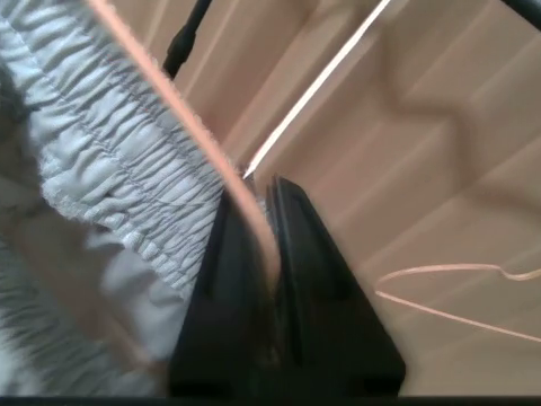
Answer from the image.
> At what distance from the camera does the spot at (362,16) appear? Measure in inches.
In this image, the depth of the spot at (362,16) is roughly 22.1 in.
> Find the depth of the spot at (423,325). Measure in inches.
The picture puts the spot at (423,325) at a depth of 27.1 in.
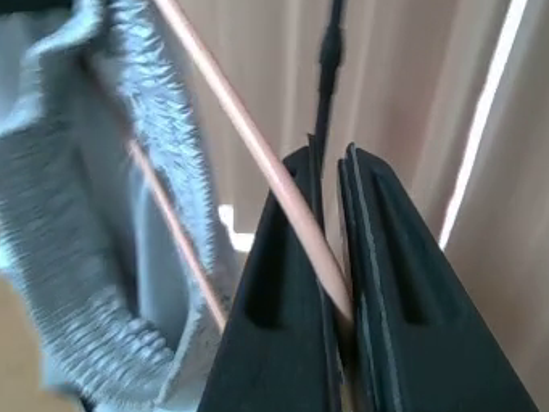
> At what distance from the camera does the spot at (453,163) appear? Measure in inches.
In this image, the depth of the spot at (453,163) is roughly 32.3 in.
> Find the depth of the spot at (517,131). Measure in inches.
The picture puts the spot at (517,131) at a depth of 28.1 in.
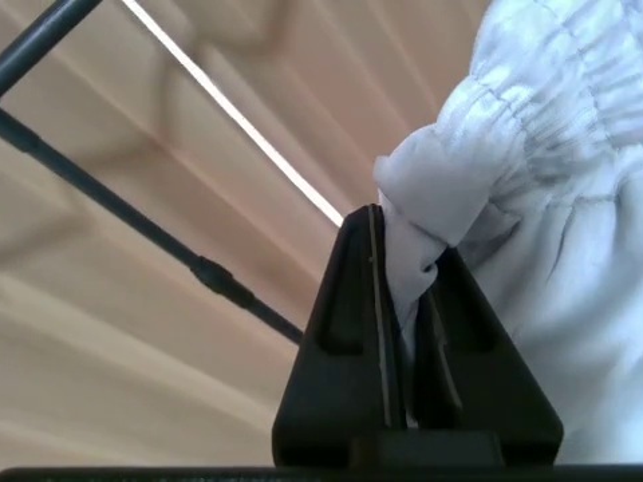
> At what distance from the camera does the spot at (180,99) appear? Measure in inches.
In this image, the depth of the spot at (180,99) is roughly 25.2 in.
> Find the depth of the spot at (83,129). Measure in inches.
The picture puts the spot at (83,129) at a depth of 24.9 in.
